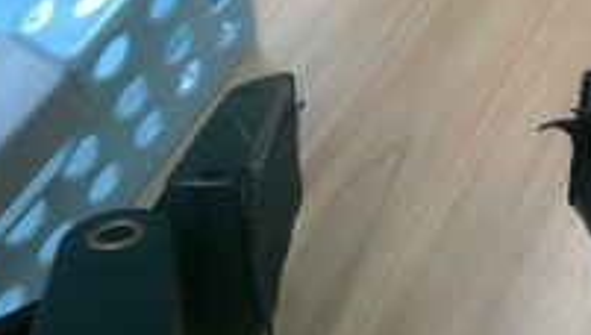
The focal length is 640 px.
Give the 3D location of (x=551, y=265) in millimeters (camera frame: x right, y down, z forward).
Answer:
(64, 25, 153)

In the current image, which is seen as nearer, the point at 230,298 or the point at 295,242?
the point at 230,298

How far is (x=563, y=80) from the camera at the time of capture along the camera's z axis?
17.2 cm

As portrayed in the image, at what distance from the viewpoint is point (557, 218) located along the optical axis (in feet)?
0.516

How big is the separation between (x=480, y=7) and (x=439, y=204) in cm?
6.3

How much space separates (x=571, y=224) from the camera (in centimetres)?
15.7

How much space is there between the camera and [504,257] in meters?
0.155

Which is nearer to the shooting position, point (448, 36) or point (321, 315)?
point (321, 315)

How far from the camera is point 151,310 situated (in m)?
0.064

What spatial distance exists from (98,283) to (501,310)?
0.110m

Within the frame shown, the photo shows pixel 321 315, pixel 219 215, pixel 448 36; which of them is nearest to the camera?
pixel 219 215

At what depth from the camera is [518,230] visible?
0.157 metres

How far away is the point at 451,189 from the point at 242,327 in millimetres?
93

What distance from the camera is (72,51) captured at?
0.283 feet

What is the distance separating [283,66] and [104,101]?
2.53 inches

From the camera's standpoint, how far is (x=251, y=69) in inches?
6.97

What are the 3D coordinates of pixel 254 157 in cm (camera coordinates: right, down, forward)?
(-0.5, -0.1, 8.3)

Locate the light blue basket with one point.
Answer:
(101,33)
